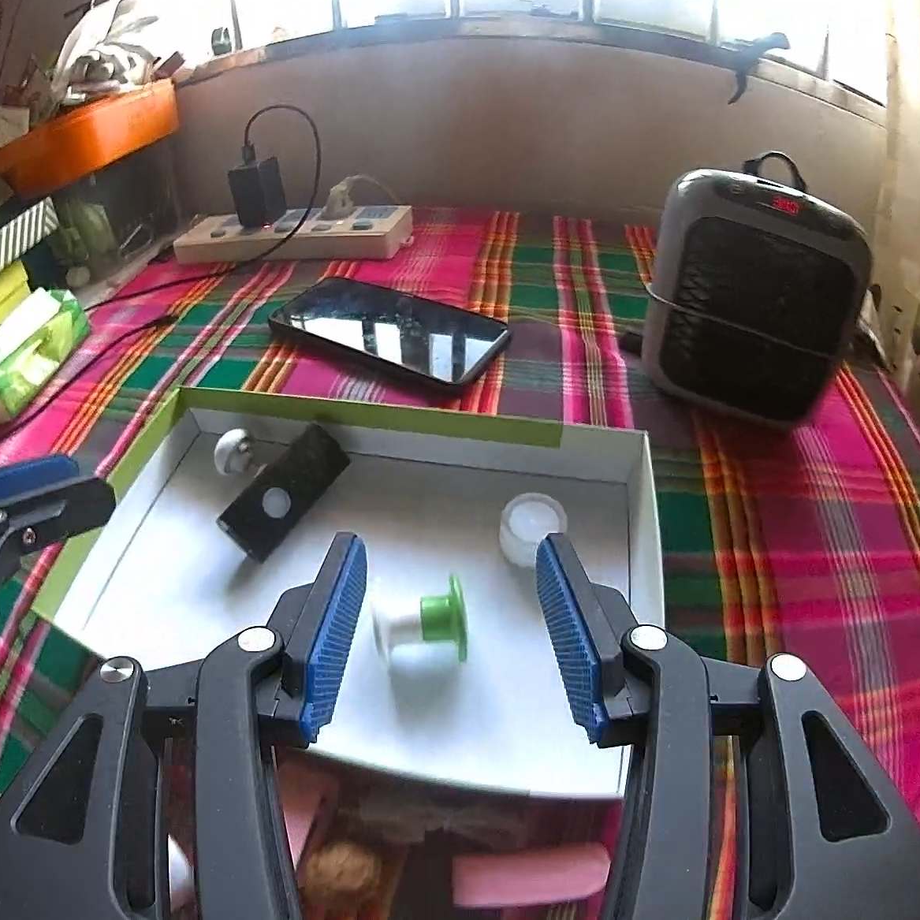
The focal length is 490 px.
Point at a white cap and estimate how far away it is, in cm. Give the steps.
Pixel: (534, 523)
Edge pixels: (503, 555), (552, 498)
Apparent size = sqrt((552 - 503)^2 + (555 - 498)^2) = 75 px
Real size: about 3.1 cm
Distance from the camera = focal length * real size / apparent size = 490 * 3.1 / 75 = 20.3 cm
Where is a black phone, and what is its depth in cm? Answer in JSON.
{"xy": [388, 329], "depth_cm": 30.9}
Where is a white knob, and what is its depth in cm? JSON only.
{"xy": [232, 450], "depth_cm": 22.0}
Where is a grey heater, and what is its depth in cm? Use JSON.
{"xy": [758, 298], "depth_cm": 19.5}
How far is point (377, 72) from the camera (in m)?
0.43
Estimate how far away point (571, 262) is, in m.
0.40
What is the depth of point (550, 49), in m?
0.38
